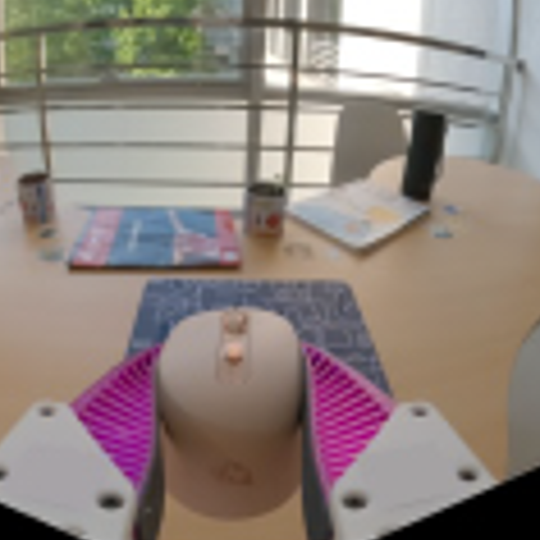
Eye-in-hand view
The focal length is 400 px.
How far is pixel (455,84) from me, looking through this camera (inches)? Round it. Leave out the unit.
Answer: 77
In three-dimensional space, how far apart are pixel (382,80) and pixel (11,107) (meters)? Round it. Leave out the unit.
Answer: 2.09
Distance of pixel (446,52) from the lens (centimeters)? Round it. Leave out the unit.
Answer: 191
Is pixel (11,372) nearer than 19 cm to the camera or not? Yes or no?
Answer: no
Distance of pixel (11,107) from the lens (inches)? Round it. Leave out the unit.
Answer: 70
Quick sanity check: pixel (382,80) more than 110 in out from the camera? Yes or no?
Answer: no
